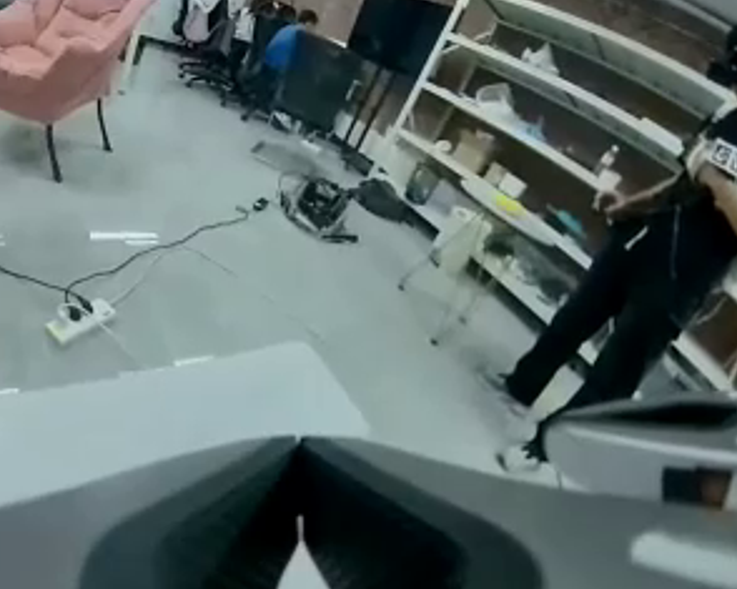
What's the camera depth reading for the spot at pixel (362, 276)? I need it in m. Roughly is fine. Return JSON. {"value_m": 1.9}
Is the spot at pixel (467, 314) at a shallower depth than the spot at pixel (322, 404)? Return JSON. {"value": false}
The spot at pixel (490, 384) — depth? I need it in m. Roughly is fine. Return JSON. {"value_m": 1.8}
